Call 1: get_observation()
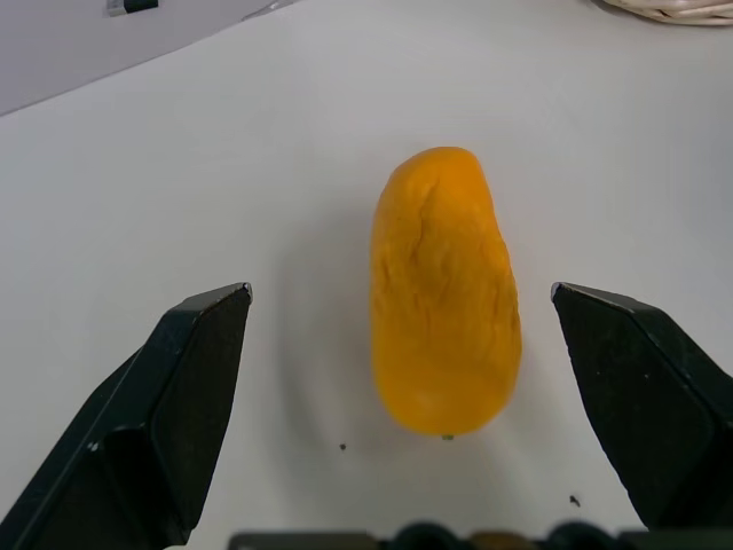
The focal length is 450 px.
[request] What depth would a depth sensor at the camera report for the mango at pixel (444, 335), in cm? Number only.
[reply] 13.2
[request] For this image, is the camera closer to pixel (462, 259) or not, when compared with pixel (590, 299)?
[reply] No
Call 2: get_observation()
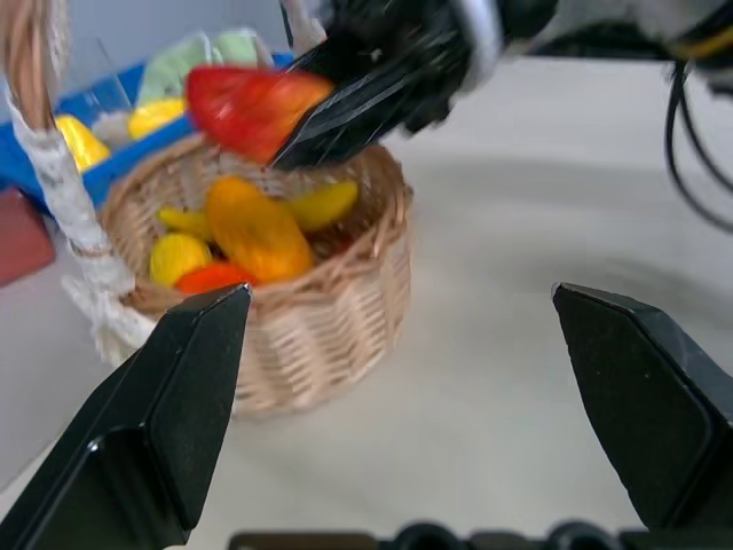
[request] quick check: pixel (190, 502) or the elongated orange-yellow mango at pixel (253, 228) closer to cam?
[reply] pixel (190, 502)
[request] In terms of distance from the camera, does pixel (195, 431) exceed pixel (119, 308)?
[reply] No
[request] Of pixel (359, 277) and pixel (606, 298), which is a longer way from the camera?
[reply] pixel (359, 277)
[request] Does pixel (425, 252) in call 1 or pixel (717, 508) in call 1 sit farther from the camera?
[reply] pixel (425, 252) in call 1
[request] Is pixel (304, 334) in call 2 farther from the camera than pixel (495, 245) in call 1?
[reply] Yes
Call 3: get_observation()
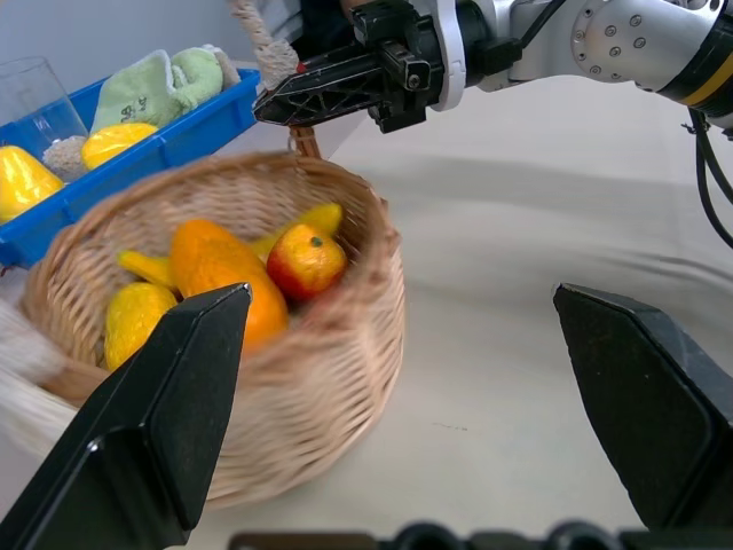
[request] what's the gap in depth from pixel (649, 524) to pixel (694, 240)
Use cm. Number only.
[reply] 26.7
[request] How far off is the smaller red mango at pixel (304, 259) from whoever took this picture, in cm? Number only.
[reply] 27.2
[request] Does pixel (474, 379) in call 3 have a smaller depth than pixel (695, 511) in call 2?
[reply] No
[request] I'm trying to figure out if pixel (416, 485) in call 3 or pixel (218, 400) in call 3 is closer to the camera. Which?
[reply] pixel (218, 400) in call 3
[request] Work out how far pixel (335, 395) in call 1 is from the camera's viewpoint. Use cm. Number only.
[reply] 17.0
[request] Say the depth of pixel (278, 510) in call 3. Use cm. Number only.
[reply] 23.5
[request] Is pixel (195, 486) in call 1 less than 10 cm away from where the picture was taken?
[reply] Yes
